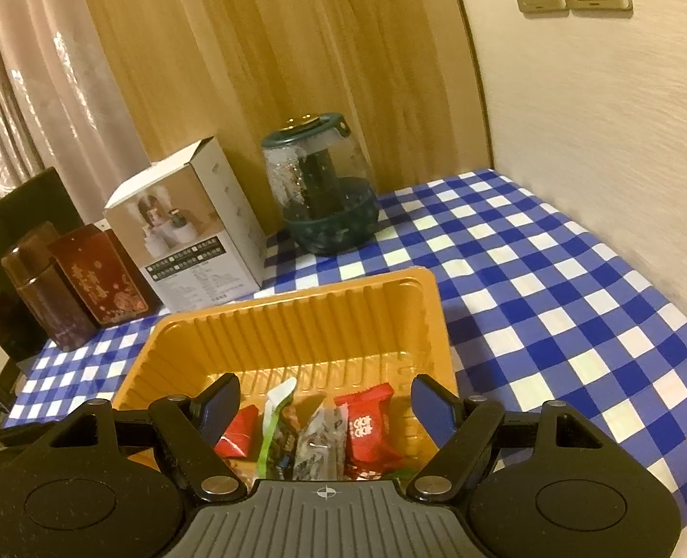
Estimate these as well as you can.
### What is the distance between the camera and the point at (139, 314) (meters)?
About 0.479 metres

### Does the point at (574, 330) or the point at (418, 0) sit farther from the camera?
The point at (418, 0)

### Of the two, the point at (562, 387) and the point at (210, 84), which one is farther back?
The point at (210, 84)

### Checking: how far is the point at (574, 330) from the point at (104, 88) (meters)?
About 1.563 metres

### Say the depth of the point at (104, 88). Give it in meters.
About 1.034 metres

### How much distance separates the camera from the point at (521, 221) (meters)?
About 0.409 metres

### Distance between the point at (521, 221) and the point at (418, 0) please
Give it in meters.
About 0.343 metres

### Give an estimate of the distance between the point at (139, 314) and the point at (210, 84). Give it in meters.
About 0.347 metres

